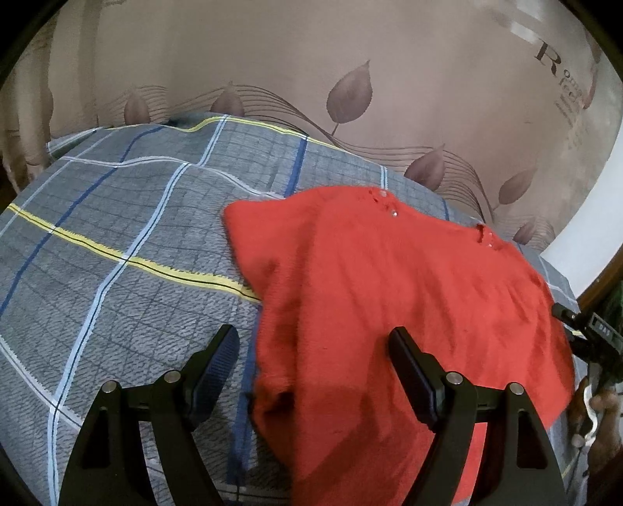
The spot at (402, 368) lies at roughly 0.09 metres from the camera.
The spot at (201, 121) lies at roughly 0.25 metres from the camera.
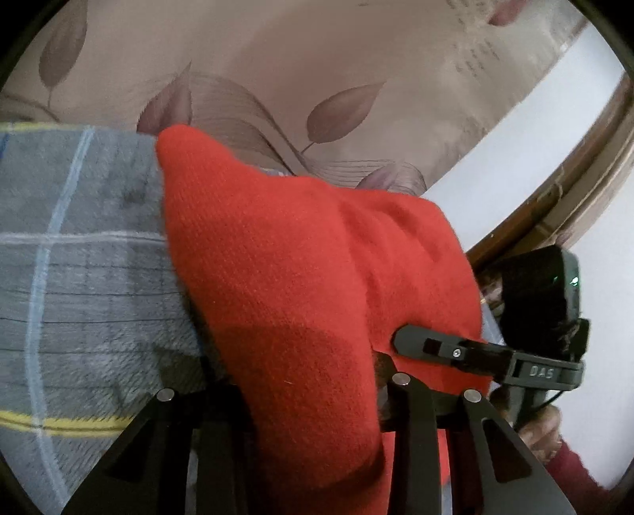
The spot at (135, 253) lies at roughly 0.12 metres from the camera.
The spot at (220, 223) lies at roughly 0.08 metres from the camera.
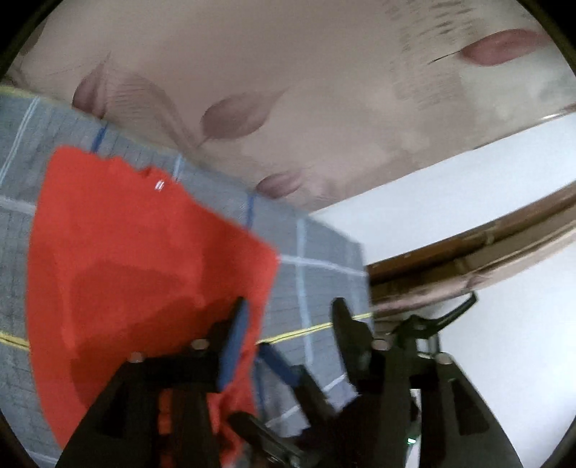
The spot at (413, 235) lies at roughly 0.56 metres from the camera.
The spot at (274, 164) lies at roughly 0.27 metres from the camera.
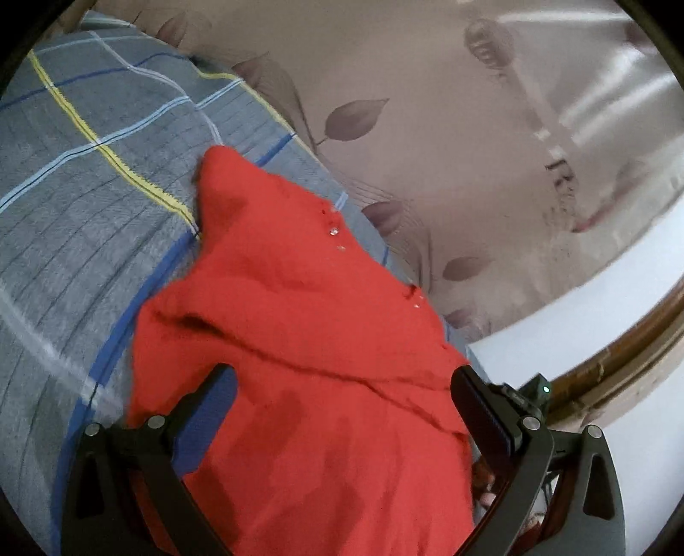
The spot at (406, 112) lies at roughly 0.27 metres from the camera.
The spot at (305, 294) lies at roughly 0.17 metres from the camera.
